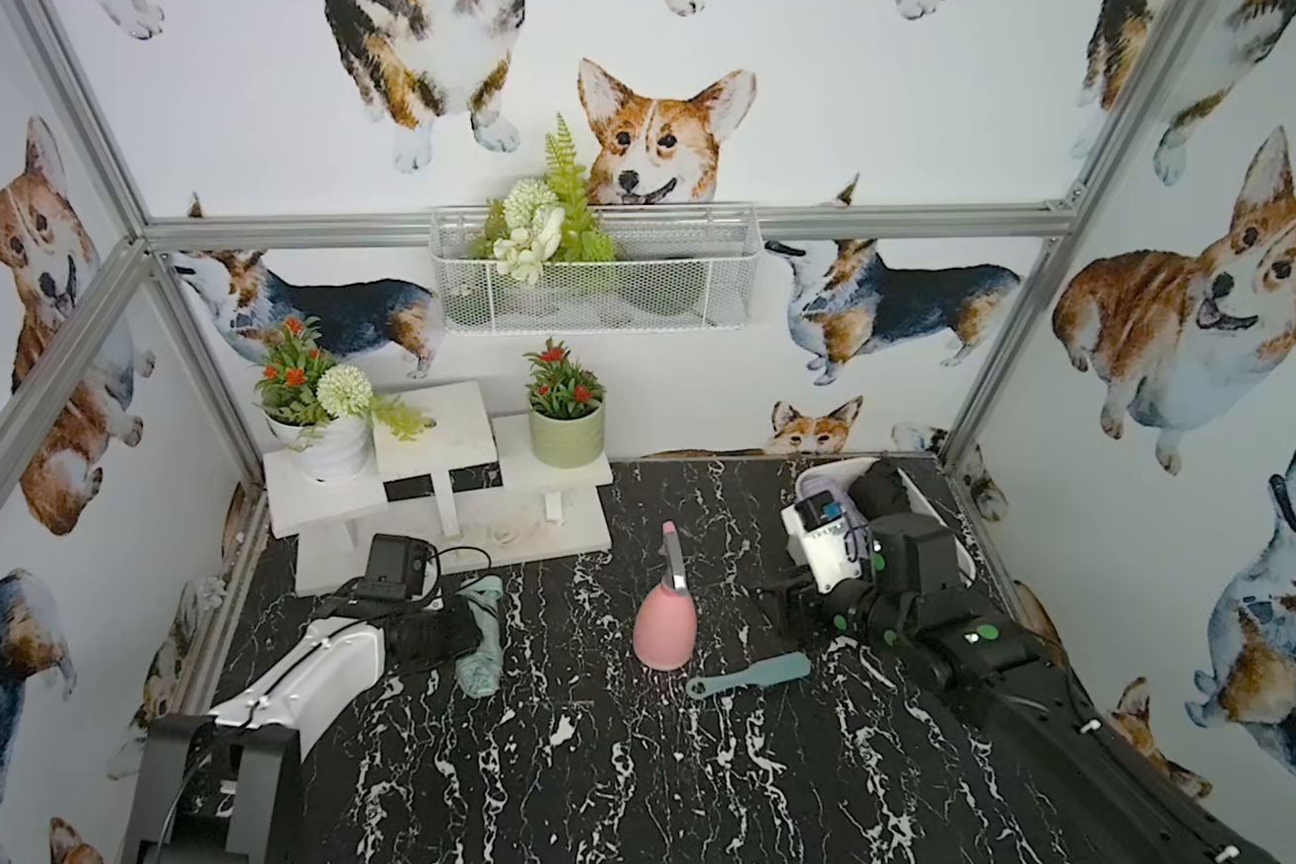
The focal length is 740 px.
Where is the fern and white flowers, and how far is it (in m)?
(538, 224), 0.804 m
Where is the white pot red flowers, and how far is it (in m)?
(323, 414), 0.899 m
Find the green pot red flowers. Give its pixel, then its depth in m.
(567, 402), 0.926 m
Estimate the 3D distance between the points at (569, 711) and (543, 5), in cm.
81.5
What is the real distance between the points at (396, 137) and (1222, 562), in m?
1.010
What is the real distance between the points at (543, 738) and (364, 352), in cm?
62.4
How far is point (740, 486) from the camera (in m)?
1.220
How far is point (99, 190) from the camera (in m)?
0.874
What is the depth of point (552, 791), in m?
0.890
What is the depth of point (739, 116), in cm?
87.4
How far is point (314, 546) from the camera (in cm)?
112.0
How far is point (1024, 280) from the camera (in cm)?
103.6
